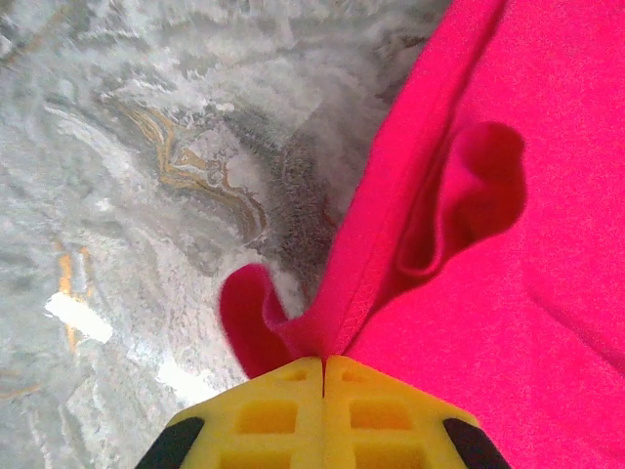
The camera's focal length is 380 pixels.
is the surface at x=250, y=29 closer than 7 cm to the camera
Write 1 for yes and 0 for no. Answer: 0
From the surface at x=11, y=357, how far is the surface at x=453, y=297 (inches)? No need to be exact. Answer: 8 in
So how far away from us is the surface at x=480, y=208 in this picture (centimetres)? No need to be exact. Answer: 18 cm
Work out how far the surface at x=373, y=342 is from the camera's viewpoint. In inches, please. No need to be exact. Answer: 7 in
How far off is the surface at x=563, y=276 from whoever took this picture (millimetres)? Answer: 205 mm
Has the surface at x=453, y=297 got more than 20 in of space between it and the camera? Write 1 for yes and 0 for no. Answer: 0
